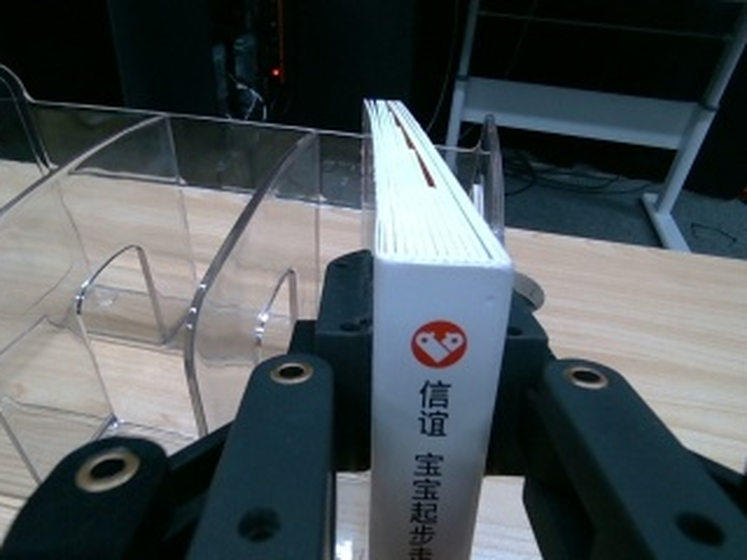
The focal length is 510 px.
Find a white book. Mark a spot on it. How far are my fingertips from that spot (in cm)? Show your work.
Where the fingertips would meet: at (408, 309), depth ≈ 11.2 cm
White book: at (442, 267), depth ≈ 6.5 cm
Forward = object depth − fingertip depth = 6.5 − 11.2 = -4.7 cm
Right of the fingertips ≈ 0.1 cm
Down from the fingertips ≈ -0.8 cm
Distance = √(forward² + right² + down²) = √((-4.7)² + 0.1² + (-0.8)²) = 4.8 cm
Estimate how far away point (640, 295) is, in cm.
35.5
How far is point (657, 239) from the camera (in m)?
1.636
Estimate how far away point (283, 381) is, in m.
0.072
